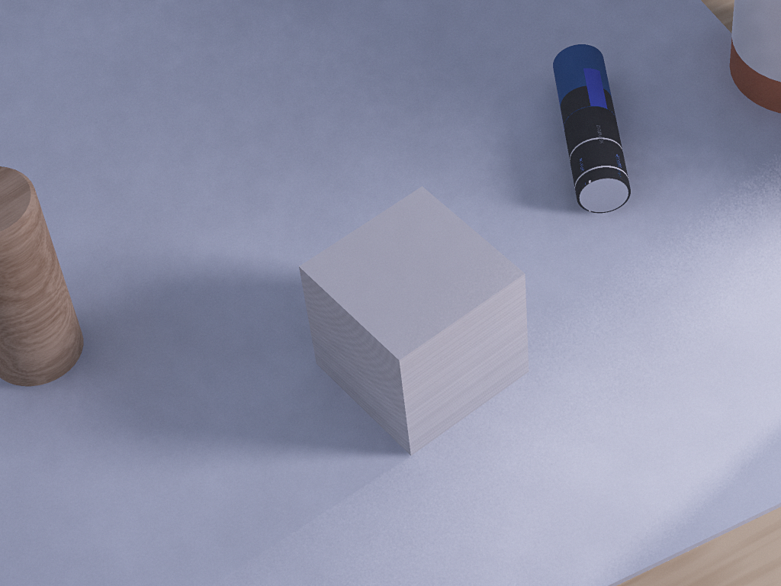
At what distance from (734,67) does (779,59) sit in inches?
1.07

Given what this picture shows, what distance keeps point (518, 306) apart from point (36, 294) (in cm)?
14.8

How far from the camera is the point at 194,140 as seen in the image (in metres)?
0.683

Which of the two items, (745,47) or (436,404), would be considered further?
(745,47)

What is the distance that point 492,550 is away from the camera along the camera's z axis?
564 millimetres

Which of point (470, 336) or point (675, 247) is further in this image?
point (675, 247)

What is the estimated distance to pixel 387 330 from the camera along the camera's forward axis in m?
0.558

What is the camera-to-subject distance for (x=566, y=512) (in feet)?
1.873

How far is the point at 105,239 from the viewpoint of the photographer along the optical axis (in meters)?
0.656

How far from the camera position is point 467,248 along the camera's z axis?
22.69 inches

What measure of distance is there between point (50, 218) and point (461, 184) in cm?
14.4

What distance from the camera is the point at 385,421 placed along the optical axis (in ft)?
1.936

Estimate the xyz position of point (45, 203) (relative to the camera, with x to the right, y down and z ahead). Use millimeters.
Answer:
(-121, -32, 669)

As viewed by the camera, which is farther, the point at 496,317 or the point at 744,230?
the point at 744,230

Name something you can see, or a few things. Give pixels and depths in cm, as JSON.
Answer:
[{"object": "battery", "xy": [591, 129], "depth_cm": 64.6}]

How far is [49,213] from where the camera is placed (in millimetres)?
666

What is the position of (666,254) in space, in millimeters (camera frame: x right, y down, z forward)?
(92, -13, 632)

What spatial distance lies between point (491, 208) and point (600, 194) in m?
0.038
